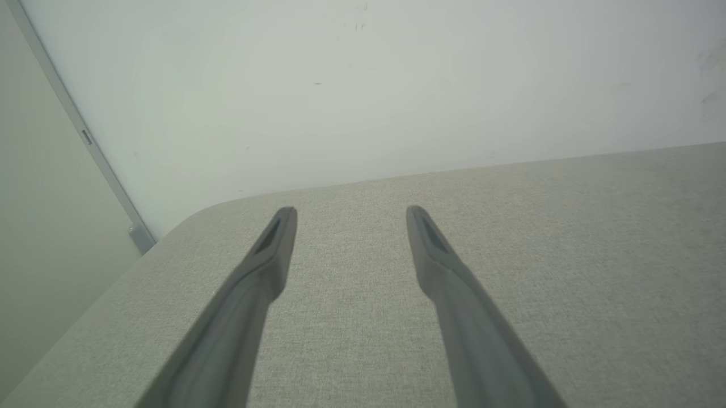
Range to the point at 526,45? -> 540 millimetres
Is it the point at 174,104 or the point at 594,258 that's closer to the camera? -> the point at 594,258
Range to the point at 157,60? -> 601 millimetres
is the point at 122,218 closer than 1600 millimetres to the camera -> yes
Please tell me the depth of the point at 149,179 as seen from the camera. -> 762 millimetres
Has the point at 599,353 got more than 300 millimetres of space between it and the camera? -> no
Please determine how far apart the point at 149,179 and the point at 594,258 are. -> 963 millimetres
